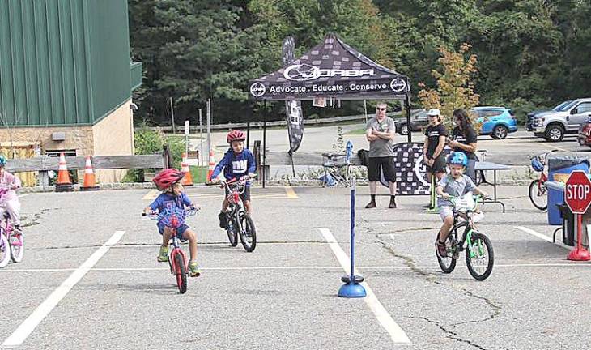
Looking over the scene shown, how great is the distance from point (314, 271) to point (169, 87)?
56401 mm

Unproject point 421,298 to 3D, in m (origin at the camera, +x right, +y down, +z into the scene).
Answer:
(1.24, 1.22, 9.09)

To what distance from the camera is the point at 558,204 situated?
1230cm

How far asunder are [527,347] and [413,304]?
1825mm

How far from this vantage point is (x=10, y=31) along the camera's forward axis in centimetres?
2480

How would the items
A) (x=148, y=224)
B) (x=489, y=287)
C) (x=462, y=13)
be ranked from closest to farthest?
(x=489, y=287)
(x=148, y=224)
(x=462, y=13)

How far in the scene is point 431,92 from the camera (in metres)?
32.8

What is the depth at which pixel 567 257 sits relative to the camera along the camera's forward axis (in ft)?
37.4

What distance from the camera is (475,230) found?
32.5ft

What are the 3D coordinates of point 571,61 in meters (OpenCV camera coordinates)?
(17.07, -7.04, 57.09)

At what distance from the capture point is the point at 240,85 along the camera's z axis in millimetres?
67438

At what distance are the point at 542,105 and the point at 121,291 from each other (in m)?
51.6

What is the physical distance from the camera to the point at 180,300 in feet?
29.7

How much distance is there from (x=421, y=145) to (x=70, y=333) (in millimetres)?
12572

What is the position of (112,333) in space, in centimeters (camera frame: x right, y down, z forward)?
(-153, 133, 772)

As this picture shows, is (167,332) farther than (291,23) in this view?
No

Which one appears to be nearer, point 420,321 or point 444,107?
point 420,321

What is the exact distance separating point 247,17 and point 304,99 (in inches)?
2070

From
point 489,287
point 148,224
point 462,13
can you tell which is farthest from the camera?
point 462,13

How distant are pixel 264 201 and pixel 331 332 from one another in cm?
1083

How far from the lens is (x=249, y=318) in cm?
823

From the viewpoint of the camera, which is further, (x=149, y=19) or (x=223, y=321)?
(x=149, y=19)

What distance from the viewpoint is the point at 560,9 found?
2329 inches
